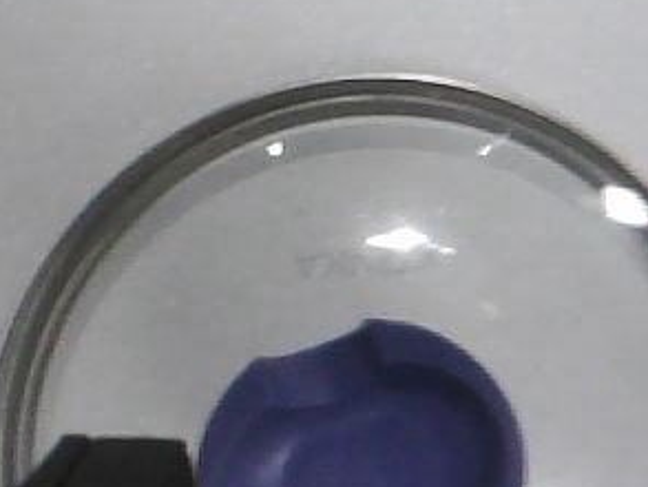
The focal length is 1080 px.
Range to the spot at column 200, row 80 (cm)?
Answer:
about 26.1 centimetres
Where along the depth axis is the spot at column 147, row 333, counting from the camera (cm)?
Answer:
about 25.9 centimetres
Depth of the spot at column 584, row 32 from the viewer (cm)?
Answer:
about 25.1 centimetres
